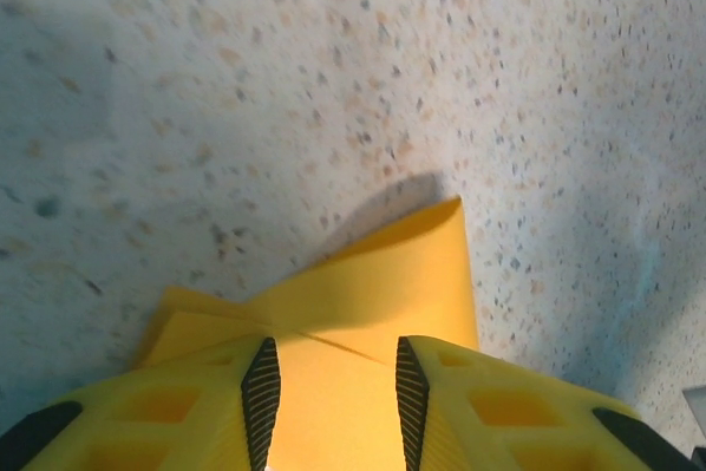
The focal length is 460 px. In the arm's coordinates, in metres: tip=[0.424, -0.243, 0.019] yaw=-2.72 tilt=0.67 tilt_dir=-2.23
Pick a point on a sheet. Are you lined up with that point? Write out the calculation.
Sheet: at (364, 293)
Where the gripper would land if lowered straight down: (313, 339)
Gap right in the picture ≈ 0.013 m
Gap up in the picture ≈ 0.007 m
Picture right, in the arm's axes = (cos(yaw), sin(yaw)) = (cos(-2.72), sin(-2.72)) = (-0.912, -0.409)
Picture up, in the arm's axes = (-sin(yaw), cos(yaw)) = (0.409, -0.912)
Move = gap right * picture right + gap up * picture up = 0.013 * (-0.912, -0.409) + 0.007 * (0.409, -0.912) = (-0.009, -0.012) m
New position = tip + move = (0.424, -0.243) + (-0.009, -0.012) = (0.415, -0.255) m
Distance to move = sqrt((-0.009)^2 + (-0.012)^2) = 0.015 m
Lined up (within 0.02 m)? 0.015 < 0.02, so yes
